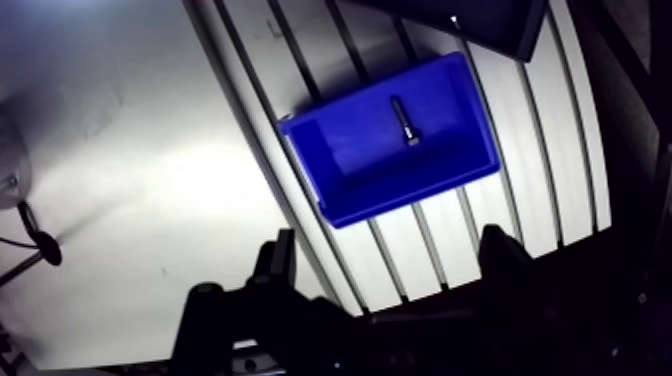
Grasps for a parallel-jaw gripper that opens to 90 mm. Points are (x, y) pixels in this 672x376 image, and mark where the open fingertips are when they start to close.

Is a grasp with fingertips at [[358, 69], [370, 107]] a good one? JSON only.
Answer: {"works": true}

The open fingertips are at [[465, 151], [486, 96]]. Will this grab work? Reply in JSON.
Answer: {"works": false, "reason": "finger_hits_object"}

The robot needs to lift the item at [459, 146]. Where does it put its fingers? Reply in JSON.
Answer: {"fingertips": [[384, 57], [400, 96]]}

